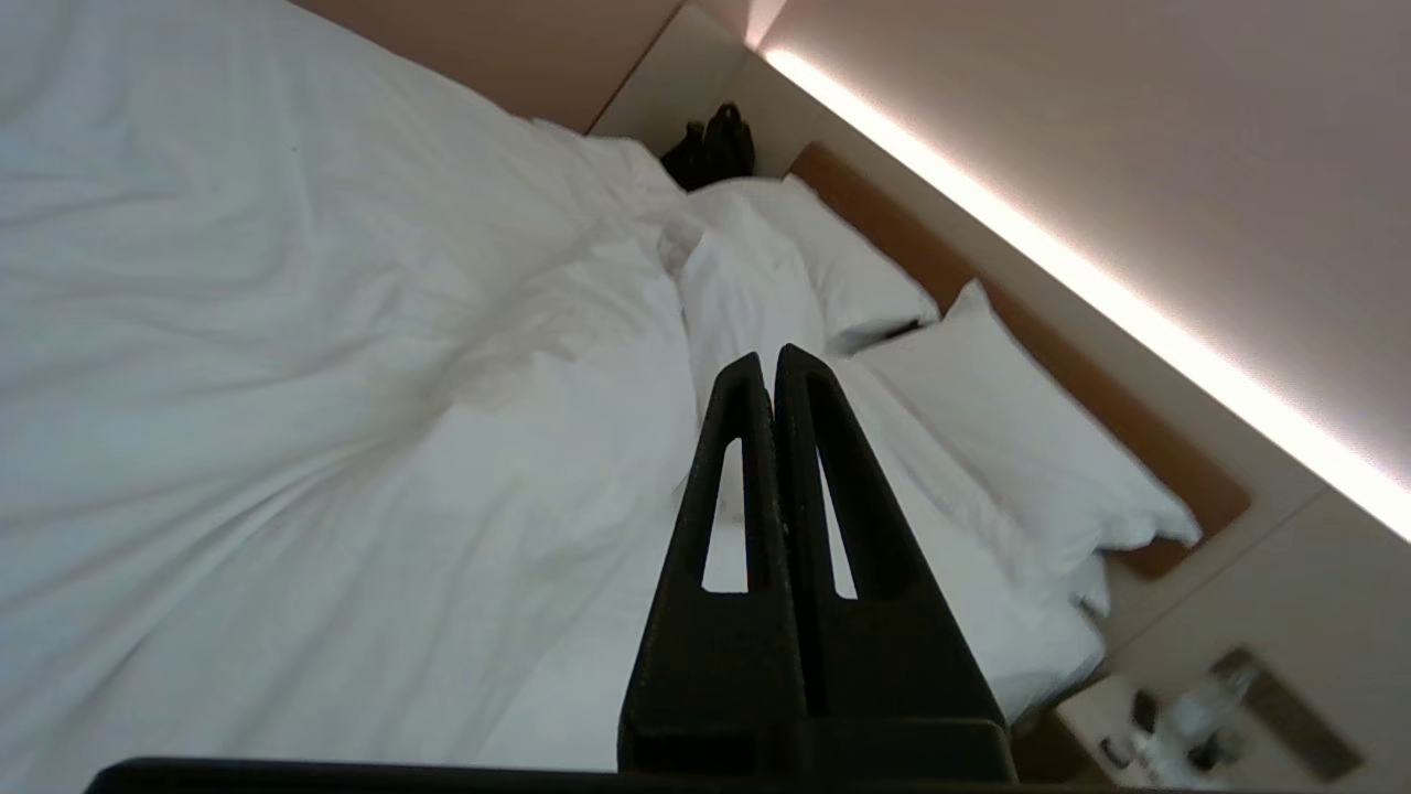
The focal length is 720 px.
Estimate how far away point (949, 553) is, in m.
1.298
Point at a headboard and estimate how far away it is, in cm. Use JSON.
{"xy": [1197, 481], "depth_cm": 157.7}
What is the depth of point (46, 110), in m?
0.753
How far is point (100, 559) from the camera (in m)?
0.371
